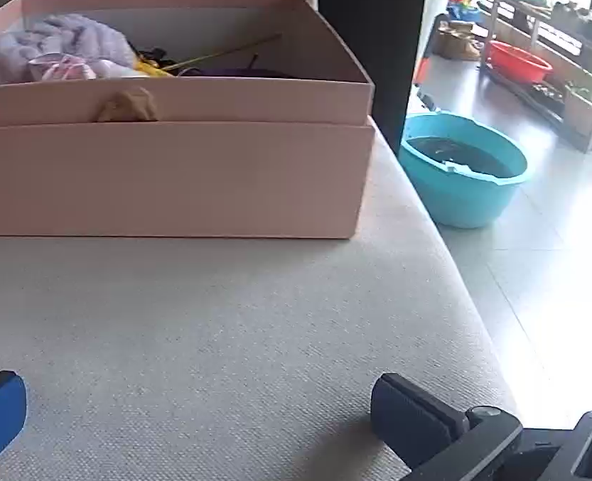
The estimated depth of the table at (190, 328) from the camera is 174 mm.
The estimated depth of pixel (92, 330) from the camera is 167 mm.
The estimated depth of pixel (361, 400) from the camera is 159 mm.
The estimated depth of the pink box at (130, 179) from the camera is 189 mm.
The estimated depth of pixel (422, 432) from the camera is 107 mm.
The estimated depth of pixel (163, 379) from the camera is 155 mm.
